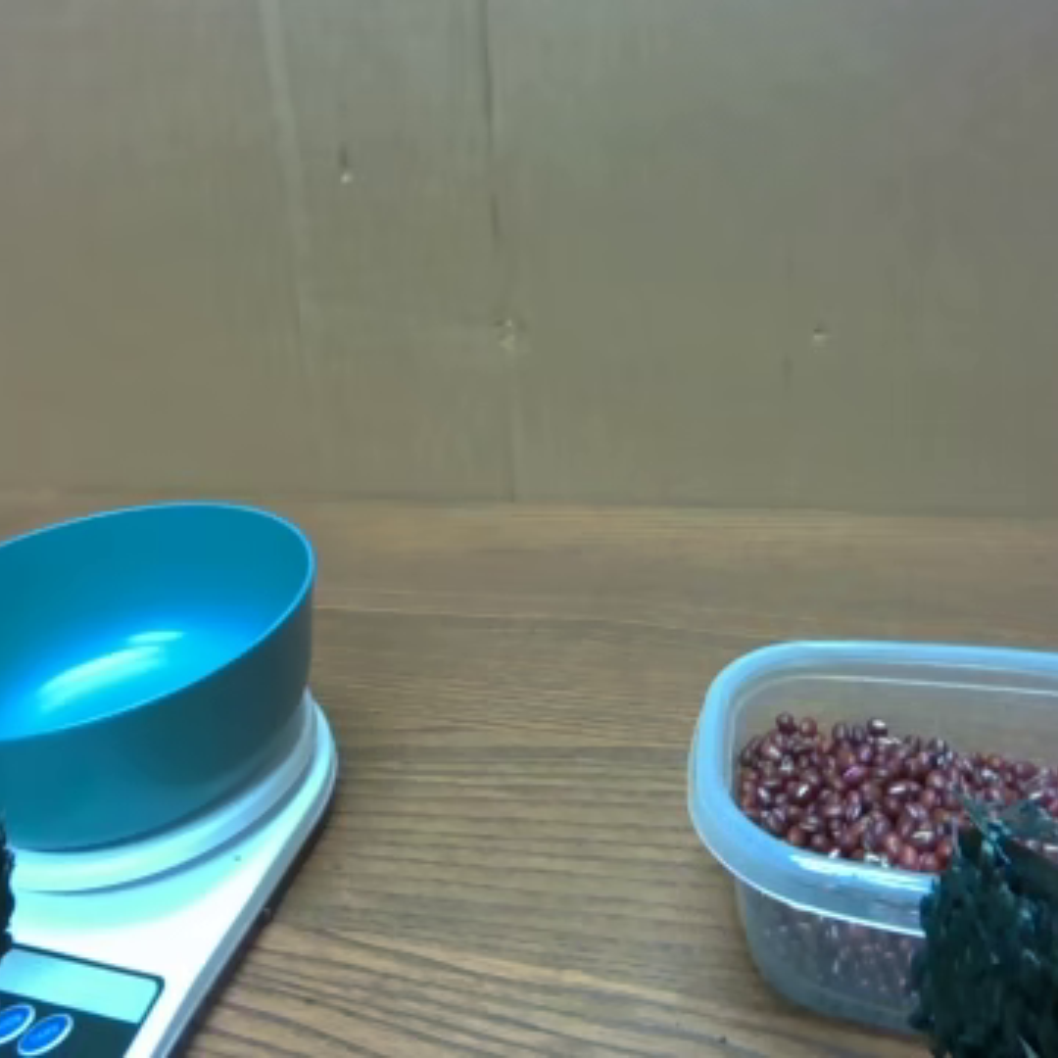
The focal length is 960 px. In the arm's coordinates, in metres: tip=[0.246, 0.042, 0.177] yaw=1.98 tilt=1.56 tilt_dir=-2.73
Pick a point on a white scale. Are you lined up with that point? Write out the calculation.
White scale: at (139, 912)
Going straight down, the gripper lands: below the image
Error right in the image ≈ -0.127 m
Error up in the image ≈ 0.161 m
Image right, in the arm's axes = (cos(yaw), sin(yaw)) = (cos(1.98), sin(1.98)) = (-0.398, 0.917)
Image up, in the arm's axes = (-sin(yaw), cos(yaw)) = (-0.917, -0.398)
Move = error right · image right + error up · image up = -0.127 · (-0.398, 0.917) + 0.161 · (-0.917, -0.398) = (-0.097, -0.181) m
New position = tip + move = (0.246, 0.042) + (-0.097, -0.181) = (0.149, -0.139) m
Distance to move = √((-0.097)² + (-0.181)²) = 0.205 m
Lined up (within 0.02 m)? 0.205 ≥ 0.02, so no
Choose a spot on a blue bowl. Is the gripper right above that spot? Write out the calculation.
Blue bowl: at (72, 686)
Going straight down, the gripper lands: below the image
Error right in the image ≈ -0.189 m
Error up in the image ≈ 0.270 m
Image right, in the arm's axes = (cos(yaw), sin(yaw)) = (cos(1.98), sin(1.98)) = (-0.398, 0.917)
Image up, in the arm's axes = (-sin(yaw), cos(yaw)) = (-0.917, -0.398)
Move = error right · image right + error up · image up = -0.189 · (-0.398, 0.917) + 0.270 · (-0.917, -0.398) = (-0.172, -0.281) m
New position = tip + move = (0.246, 0.042) + (-0.172, -0.281) = (0.074, -0.239) m
Distance to move = √((-0.172)² + (-0.281)²) = 0.329 m
Lined up (within 0.02 m)? 0.329 ≥ 0.02, so no
